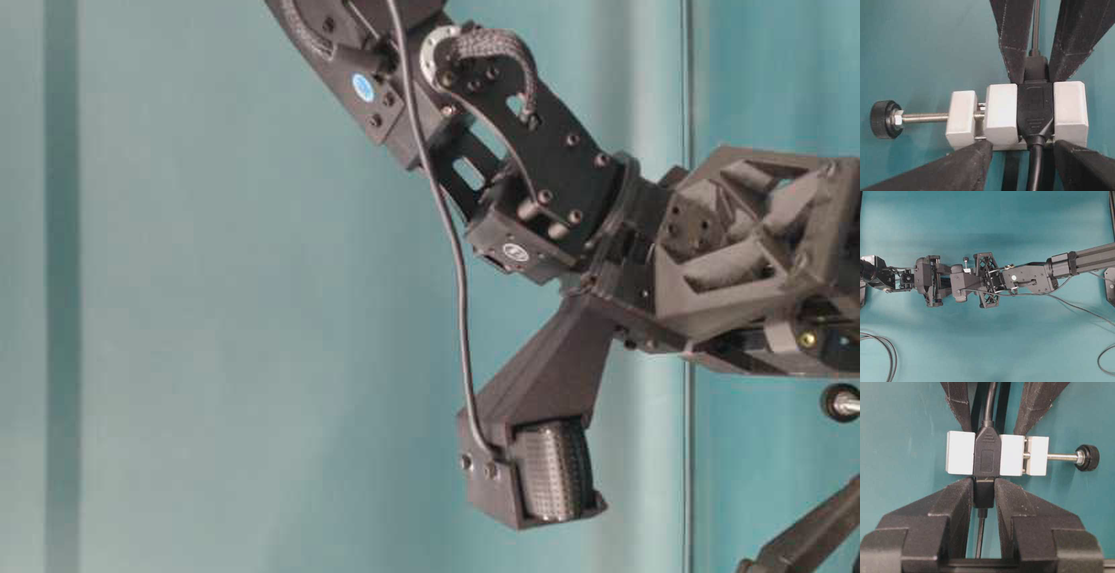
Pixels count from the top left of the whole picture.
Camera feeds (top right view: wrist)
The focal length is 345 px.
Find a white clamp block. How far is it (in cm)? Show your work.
Location: (1070, 114)
Endpoints: (1055, 114), (1087, 113)
Size in pixels = √((1087 - 1055)² + (114 - 113)²) = 32 px
Actual size ≈ 1.4 cm
Depth = focal length × actual size / size in pixels = 345 × 1.4 / 32 = 15.1 cm
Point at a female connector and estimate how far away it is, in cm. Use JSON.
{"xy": [1035, 110], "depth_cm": 15.3}
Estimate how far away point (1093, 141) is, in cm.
17.1
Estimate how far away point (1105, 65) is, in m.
0.195
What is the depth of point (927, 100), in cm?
19.4
